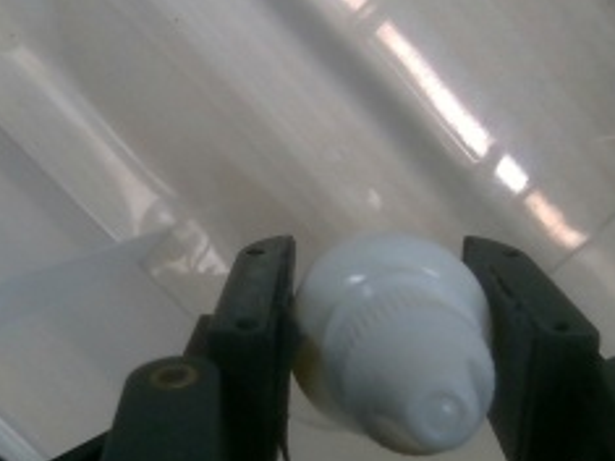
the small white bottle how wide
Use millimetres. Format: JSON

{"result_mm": 27}

